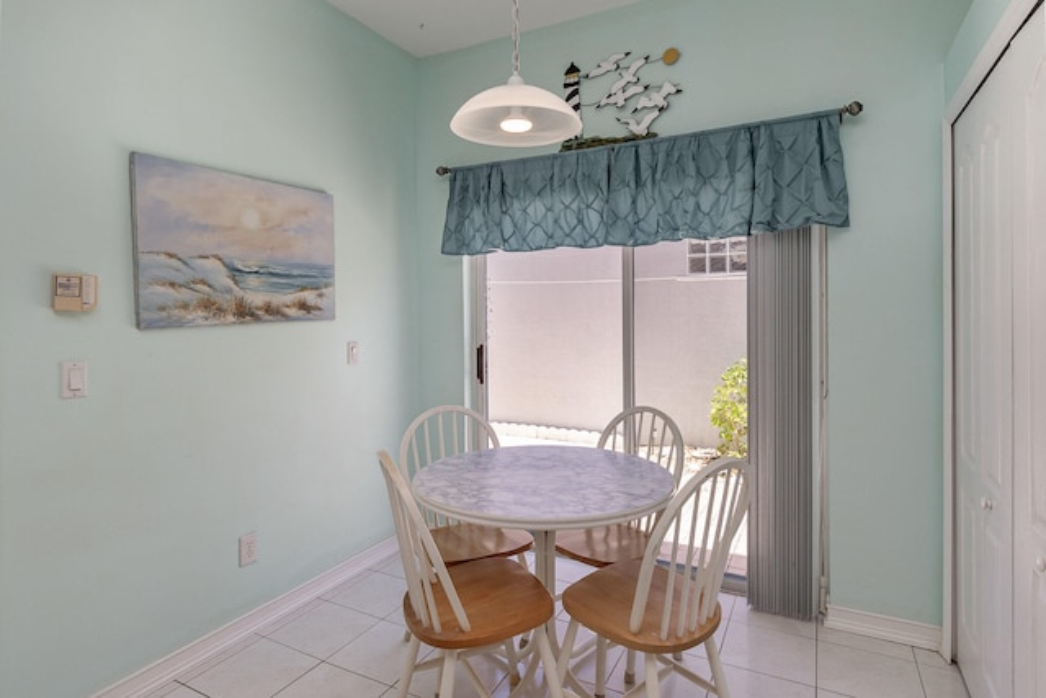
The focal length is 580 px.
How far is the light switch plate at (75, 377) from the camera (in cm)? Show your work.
Endpoints: (74, 361), (73, 399)
True size ≈ 11.9 cm
Size in pixels = sqrt((74 - 73)^2 + (399 - 361)^2) = 38 px
Depth = focal length * true size / size in pixels = 580 * 11.9 / 38 = 181.6 cm
